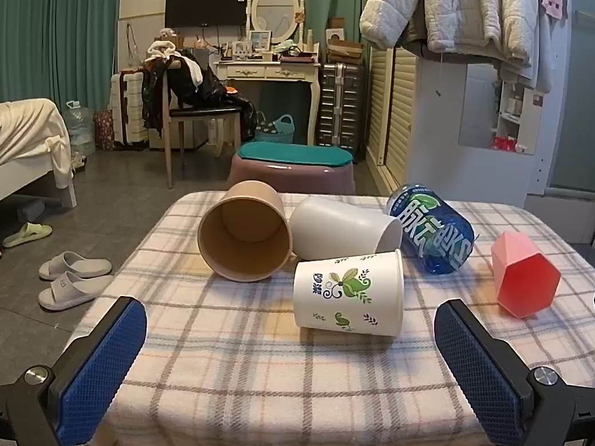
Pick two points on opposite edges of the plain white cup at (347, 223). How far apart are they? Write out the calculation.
Real size ≈ 10.5 cm
Edge pixels: (291, 230), (397, 218)
Size in the image = √((397 − 291)² + (230 − 218)²) = 107 px
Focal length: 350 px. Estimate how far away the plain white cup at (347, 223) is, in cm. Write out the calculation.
Depth = focal length × real size / size in the image = 350 × 10.5 / 107 = 34.3 cm
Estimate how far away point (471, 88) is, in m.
1.336
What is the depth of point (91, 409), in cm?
6.7
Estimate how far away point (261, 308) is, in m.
0.300
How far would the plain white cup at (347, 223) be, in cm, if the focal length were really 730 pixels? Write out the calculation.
Depth = focal length × real size / size in the image = 730 × 10.5 / 107 = 71.6 cm
